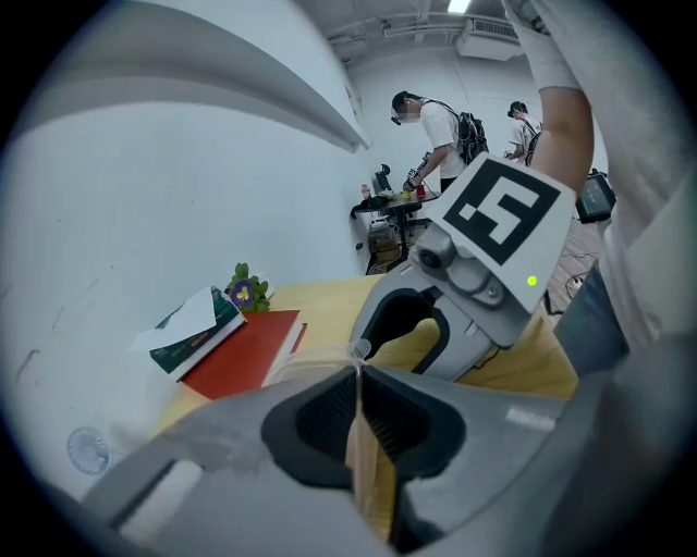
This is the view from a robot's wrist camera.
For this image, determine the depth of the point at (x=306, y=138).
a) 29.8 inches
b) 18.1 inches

a)

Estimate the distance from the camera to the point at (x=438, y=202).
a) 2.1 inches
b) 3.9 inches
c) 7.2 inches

b)

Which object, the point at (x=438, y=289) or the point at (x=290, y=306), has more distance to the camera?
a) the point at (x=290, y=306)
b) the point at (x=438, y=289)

a)

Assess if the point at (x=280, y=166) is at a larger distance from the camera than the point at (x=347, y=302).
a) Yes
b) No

a)

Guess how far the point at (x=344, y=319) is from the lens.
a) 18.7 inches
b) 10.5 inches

b)

